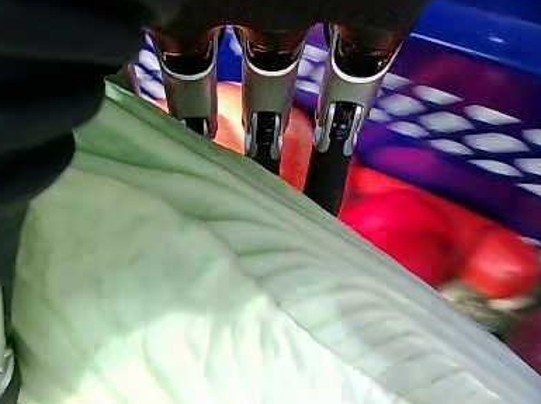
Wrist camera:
1. Which has more distance from the camera: the spot at pixel (117,316) or the spot at pixel (448,379)? Format: JSON
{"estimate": "spot at pixel (448,379)"}
2. Is the camera more than 5 cm away from the spot at pixel (205,190)? Format: JSON
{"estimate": true}
3. how far away is the spot at pixel (40,41) from the camera in this shot
(Unit: centimeters) Format: JSON
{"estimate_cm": 5.1}
